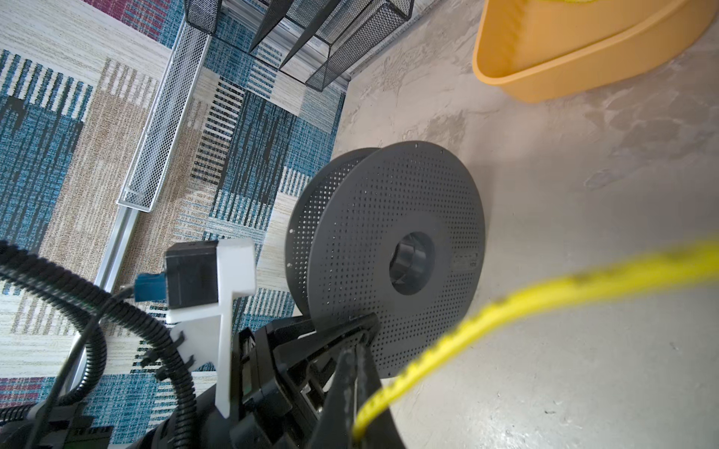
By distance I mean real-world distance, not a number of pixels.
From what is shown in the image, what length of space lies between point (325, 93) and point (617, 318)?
0.79 meters

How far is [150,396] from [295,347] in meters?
0.67

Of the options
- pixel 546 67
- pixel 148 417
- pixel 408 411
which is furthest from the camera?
pixel 148 417

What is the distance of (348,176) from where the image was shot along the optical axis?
0.19 metres

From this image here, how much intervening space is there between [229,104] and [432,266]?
25.29 inches

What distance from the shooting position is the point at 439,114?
39.3 centimetres

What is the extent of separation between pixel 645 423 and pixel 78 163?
846 mm

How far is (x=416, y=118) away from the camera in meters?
0.43

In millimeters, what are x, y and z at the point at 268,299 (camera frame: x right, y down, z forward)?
(-246, 206, 715)

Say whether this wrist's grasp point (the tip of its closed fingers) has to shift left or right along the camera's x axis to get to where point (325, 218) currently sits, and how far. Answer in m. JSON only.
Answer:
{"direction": "left", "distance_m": 0.021}

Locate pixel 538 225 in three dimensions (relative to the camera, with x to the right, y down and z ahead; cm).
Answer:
(17.6, 0.3, 24.4)

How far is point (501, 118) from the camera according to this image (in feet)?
0.99

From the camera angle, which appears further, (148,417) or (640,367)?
(148,417)

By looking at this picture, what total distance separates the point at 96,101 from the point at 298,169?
43.3 cm

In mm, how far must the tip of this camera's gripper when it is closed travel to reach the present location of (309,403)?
86

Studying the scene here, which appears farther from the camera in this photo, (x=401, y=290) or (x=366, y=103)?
(x=366, y=103)

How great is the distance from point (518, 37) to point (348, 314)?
1.139ft

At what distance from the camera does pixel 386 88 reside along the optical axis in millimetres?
547

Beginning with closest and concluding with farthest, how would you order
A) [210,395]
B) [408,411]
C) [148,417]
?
1. [210,395]
2. [408,411]
3. [148,417]

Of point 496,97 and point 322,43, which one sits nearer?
point 496,97

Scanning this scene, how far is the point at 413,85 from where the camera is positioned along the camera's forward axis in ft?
1.53

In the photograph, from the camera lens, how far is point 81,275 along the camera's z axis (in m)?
0.51

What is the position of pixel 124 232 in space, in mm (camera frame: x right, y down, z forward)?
(-479, 20, 525)

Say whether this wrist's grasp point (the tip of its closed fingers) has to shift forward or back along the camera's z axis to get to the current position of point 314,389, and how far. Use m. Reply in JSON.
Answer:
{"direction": "forward", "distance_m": 0.068}

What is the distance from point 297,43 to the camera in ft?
1.74

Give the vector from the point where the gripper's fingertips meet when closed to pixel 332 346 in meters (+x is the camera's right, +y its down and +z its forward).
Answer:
(-0.015, 0.030, 0.080)

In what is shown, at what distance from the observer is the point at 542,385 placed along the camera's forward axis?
0.21m
